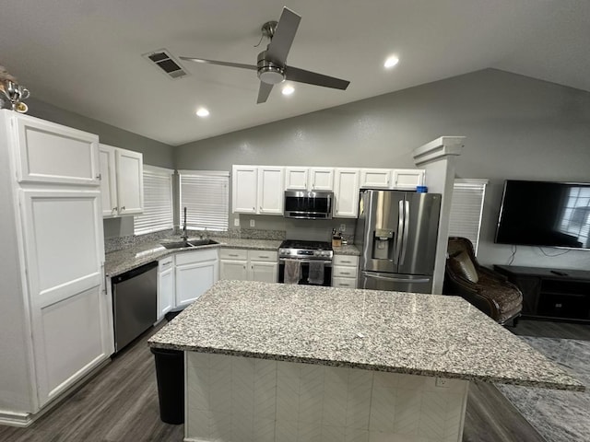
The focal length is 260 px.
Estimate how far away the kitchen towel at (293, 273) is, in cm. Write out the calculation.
Edge pixels: (292, 259), (292, 284)
Actual size ≈ 33.6 cm
Size in the image = 284 - 259 = 25 px
Depth = focal length × actual size / size in the image = 260 × 33.6 / 25 = 349.4 cm
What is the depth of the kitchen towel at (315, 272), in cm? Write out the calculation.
Edge pixels: (316, 261), (316, 285)
Actual size ≈ 32.6 cm
Size in the image = 285 - 261 = 24 px
Depth = focal length × actual size / size in the image = 260 × 32.6 / 24 = 353.2 cm
